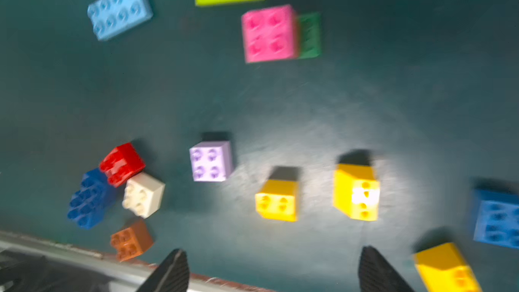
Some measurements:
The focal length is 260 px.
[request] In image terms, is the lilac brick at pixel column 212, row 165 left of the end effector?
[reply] yes
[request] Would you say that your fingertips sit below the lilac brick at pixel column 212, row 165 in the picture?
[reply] yes
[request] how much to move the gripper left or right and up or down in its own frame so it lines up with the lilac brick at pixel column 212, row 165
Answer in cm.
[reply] left by 5.3, then down by 5.7
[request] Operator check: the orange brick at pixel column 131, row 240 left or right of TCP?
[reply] left
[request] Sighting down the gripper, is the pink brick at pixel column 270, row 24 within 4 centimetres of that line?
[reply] no
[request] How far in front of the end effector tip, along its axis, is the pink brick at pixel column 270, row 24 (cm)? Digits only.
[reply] 12.2
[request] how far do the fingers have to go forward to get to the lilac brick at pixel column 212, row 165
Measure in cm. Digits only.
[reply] 13.7
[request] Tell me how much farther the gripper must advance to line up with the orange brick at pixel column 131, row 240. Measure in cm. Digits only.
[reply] 14.1
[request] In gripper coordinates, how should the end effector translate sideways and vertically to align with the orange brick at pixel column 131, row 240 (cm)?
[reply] left by 15.7, then down by 15.7
